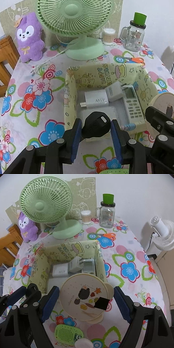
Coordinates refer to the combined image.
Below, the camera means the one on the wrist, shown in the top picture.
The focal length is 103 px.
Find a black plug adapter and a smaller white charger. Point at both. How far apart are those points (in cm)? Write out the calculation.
Black plug adapter: pixel (95, 126), depth ≈ 12.1 cm
Smaller white charger: pixel (114, 92), depth ≈ 26.4 cm
Gap across the image ≈ 6.7 cm
Depth gap = 26.4 - 12.1 = 14.3 cm
Total distance = sqrt(gap across the image^2 + depth gap^2) = sqrt(6.7^2 + 14.3^2) = 15.8 cm
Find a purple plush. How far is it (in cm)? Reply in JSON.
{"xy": [28, 38], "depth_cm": 30.7}
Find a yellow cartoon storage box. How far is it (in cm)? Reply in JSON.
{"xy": [70, 93], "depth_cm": 20.9}
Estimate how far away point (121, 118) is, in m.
0.260
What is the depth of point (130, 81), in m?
0.288
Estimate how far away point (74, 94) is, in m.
0.249
